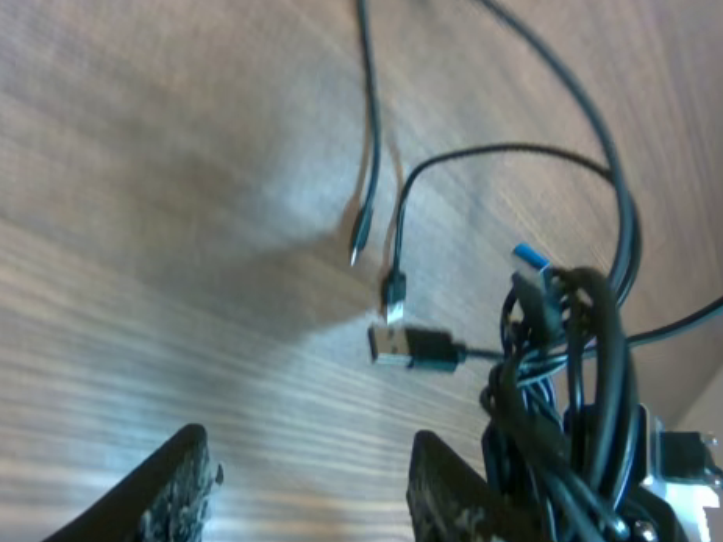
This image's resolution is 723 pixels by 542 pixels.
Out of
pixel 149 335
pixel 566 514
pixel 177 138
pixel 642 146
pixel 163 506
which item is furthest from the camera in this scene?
pixel 642 146

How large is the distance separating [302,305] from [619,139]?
25.6 cm

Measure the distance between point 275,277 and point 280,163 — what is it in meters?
0.056

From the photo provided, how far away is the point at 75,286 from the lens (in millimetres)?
186

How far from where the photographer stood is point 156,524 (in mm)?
64

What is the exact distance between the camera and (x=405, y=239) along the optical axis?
282 mm

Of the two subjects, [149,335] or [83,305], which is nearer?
[83,305]

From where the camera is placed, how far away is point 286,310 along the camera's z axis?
254 millimetres

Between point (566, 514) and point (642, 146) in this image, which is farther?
point (642, 146)

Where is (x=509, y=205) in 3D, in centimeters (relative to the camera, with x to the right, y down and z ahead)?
(9.1, -4.1, 32.4)

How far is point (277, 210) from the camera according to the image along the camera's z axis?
22.5 cm

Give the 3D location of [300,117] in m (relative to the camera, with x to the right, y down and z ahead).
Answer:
(-0.026, -0.065, 0.212)

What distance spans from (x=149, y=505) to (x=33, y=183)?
145mm

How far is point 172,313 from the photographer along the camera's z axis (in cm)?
21.6

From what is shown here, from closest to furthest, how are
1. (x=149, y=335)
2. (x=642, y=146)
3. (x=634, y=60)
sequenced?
(x=149, y=335), (x=634, y=60), (x=642, y=146)

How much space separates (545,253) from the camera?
14.76 inches

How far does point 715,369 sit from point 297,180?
0.821 meters

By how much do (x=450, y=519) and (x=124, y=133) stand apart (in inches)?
6.44

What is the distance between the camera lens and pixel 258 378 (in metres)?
0.263

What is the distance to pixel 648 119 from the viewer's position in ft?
1.230

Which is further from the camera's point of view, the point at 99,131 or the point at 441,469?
the point at 99,131

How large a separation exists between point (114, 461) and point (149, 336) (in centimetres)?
6.9

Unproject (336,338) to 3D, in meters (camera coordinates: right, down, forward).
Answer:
(-0.015, 0.037, 0.284)
